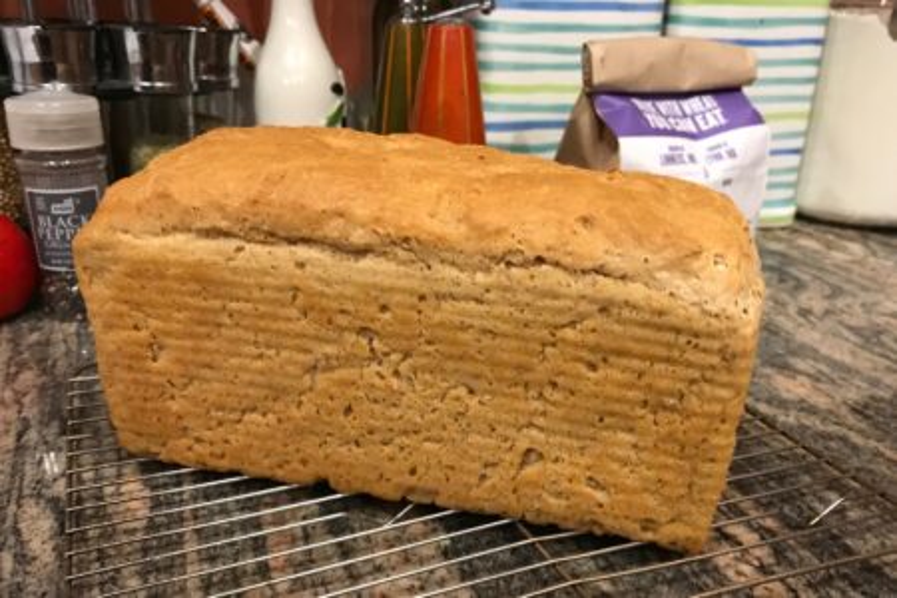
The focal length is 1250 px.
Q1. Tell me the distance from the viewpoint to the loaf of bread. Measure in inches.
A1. Approx. 16.0 inches.

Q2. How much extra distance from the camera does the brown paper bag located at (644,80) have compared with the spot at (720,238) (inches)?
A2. Approx. 7.0 inches.

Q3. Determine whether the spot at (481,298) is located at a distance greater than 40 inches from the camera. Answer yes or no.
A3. No.

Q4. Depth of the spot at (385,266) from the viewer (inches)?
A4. Approx. 15.9 inches.

